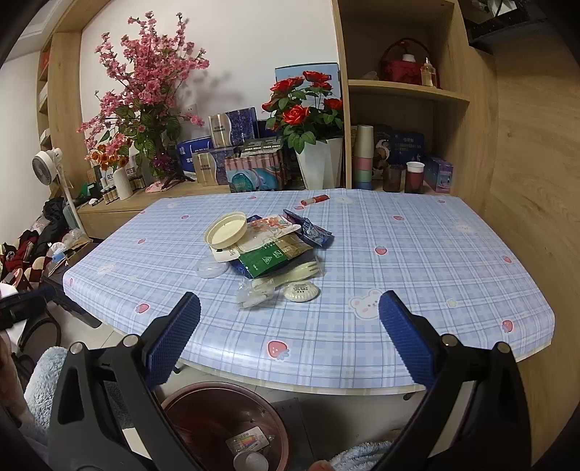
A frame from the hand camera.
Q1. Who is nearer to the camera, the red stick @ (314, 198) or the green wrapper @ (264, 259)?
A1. green wrapper

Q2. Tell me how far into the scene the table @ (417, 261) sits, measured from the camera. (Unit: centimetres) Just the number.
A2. 37.6

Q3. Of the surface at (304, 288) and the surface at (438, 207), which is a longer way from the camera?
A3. surface at (438, 207)

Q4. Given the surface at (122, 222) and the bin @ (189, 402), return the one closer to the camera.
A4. bin @ (189, 402)

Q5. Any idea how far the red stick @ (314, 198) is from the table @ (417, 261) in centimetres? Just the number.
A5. 35.5

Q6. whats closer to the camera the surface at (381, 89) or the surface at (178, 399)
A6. surface at (178, 399)

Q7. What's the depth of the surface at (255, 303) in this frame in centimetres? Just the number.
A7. 31.0

